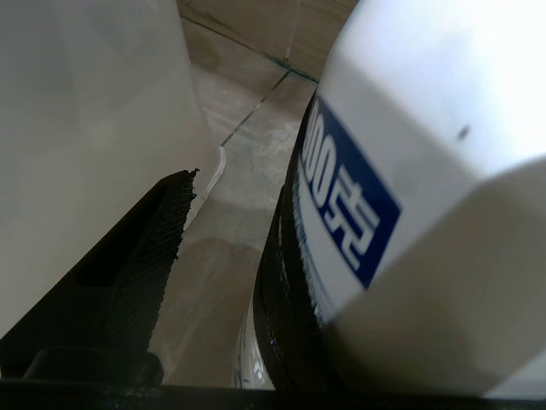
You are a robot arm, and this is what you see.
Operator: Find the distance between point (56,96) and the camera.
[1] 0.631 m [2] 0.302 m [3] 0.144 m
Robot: [3] 0.144 m
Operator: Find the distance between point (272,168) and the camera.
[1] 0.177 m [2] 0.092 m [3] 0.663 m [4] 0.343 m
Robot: [4] 0.343 m
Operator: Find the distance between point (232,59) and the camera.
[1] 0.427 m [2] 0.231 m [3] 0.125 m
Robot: [1] 0.427 m
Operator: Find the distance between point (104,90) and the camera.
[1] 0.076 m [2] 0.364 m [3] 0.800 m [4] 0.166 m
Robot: [4] 0.166 m
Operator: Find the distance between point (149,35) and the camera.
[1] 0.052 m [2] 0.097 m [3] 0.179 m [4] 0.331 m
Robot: [3] 0.179 m
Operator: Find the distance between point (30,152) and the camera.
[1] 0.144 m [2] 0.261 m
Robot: [1] 0.144 m
